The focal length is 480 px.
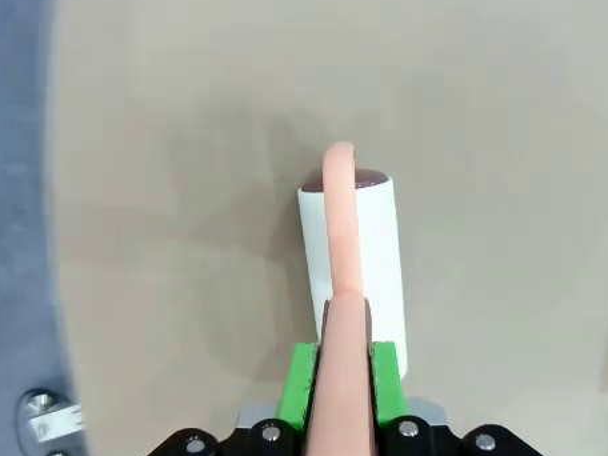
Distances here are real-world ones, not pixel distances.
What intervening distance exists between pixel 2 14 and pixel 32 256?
51.7cm

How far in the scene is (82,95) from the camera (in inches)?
7.52

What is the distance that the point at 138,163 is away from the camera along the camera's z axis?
0.21 metres

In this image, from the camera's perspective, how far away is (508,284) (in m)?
0.33

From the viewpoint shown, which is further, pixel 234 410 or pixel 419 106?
pixel 419 106

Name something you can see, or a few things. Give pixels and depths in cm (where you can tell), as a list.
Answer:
- tabletop [511, 115]: 31.0 cm
- white roll [367, 250]

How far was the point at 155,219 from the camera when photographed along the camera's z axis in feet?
0.70

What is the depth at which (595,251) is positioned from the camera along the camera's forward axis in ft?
1.26

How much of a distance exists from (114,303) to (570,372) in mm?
393

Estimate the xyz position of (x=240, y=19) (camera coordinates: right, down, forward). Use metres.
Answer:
(-0.032, -0.101, 0.219)

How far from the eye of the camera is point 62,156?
7.52 inches

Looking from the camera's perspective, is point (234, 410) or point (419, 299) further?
point (419, 299)

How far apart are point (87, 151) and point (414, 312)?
0.21 metres

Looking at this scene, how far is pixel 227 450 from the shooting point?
10.6 cm

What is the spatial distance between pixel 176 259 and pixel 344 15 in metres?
0.15

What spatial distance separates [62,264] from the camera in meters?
0.20

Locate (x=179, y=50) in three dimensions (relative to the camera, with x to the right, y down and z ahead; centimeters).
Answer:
(-5.8, -8.2, 20.8)
